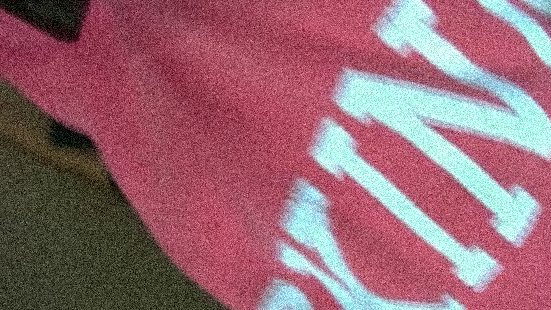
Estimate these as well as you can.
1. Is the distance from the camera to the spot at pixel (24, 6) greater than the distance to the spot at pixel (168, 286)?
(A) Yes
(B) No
B
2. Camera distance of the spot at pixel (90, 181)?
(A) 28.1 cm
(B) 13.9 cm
A
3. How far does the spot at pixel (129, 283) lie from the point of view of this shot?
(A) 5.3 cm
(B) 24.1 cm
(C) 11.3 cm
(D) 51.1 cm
B
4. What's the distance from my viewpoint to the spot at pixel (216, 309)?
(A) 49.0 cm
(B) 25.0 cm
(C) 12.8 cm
B
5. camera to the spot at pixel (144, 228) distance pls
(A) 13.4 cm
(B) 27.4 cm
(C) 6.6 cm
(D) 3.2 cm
B
